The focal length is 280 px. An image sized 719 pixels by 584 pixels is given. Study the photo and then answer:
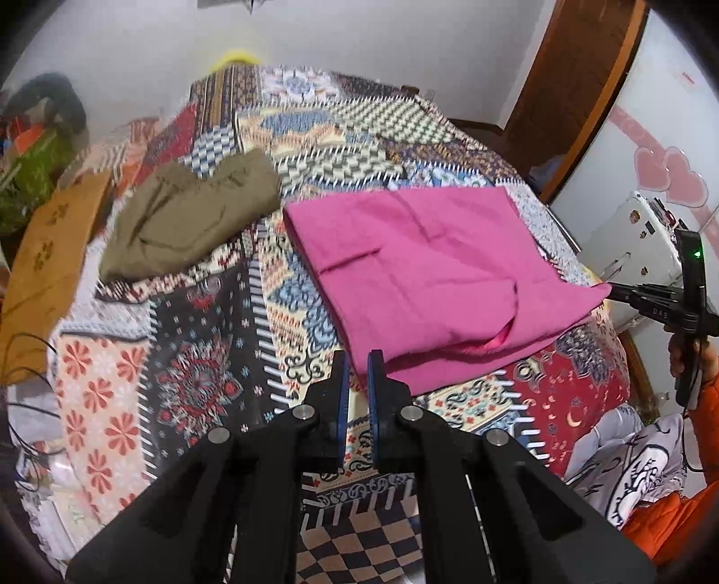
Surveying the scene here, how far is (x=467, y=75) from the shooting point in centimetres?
143.0

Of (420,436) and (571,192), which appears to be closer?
(420,436)

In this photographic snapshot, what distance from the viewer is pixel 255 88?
480 millimetres

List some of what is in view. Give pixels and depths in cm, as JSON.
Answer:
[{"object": "patterned bedspread", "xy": [189, 369], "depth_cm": 19.7}]

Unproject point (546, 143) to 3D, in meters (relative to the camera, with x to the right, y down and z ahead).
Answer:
(1.400, -1.110, 1.518)

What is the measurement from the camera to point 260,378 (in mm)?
167

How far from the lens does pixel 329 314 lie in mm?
201

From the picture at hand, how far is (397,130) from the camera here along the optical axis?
0.50 meters

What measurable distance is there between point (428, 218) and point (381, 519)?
0.23m

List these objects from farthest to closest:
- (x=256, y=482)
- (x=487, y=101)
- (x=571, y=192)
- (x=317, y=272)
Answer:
(x=487, y=101) → (x=571, y=192) → (x=317, y=272) → (x=256, y=482)

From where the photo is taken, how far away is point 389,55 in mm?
1185

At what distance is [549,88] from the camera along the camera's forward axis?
1.26 metres

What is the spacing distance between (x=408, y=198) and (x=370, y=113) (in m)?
0.40

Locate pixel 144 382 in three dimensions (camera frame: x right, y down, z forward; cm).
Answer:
(-19.2, 8.2, 17.9)

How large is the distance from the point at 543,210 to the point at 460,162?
18.0cm

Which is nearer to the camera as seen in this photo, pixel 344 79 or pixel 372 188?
pixel 372 188

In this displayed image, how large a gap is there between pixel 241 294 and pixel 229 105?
50.1cm

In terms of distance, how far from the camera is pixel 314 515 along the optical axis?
0.11 metres
